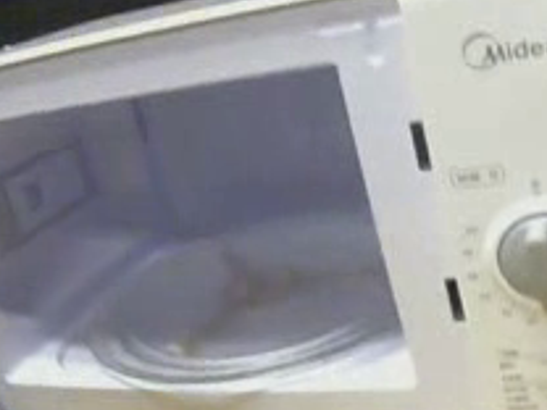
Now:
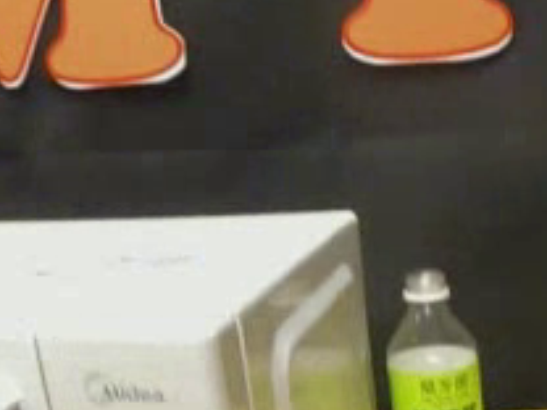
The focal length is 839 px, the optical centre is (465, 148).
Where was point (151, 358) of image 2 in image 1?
[543, 2]
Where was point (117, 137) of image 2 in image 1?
out of view
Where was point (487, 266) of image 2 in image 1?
out of view
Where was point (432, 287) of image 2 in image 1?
out of view
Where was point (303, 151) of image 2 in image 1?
out of view
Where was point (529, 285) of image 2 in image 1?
out of view
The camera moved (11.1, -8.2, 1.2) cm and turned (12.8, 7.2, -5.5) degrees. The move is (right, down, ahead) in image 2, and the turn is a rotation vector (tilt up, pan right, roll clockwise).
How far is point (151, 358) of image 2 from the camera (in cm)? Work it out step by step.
Match in image 1: (543, 2)
Lens distortion: too large to triangulate
Estimated depth: about 29.5 cm
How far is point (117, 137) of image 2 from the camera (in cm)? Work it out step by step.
Match in image 1: out of view, so can't triangulate
Estimated depth: about 76.9 cm
